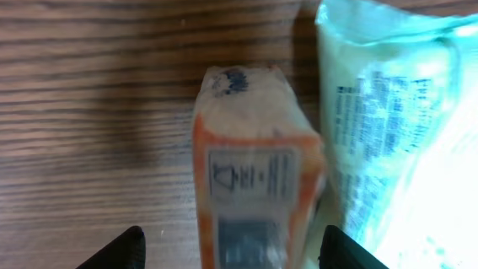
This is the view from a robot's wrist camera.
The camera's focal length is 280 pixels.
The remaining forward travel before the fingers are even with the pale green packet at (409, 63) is 0.7 cm.
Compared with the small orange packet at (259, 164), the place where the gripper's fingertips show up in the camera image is lower.
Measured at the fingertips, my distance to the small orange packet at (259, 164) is 4.9 cm.
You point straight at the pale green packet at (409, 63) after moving 5.1 cm right and 5.9 cm up.
